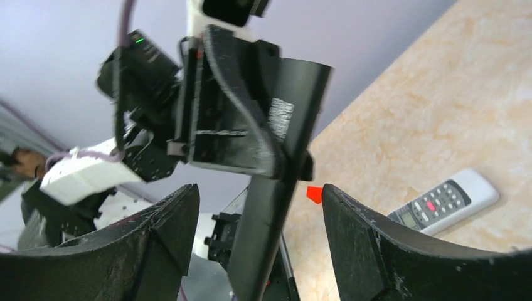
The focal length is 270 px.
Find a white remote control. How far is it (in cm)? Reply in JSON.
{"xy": [466, 194], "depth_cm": 33.0}
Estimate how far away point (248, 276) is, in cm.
16.0
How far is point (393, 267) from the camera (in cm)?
6.7
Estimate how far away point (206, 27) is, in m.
0.185
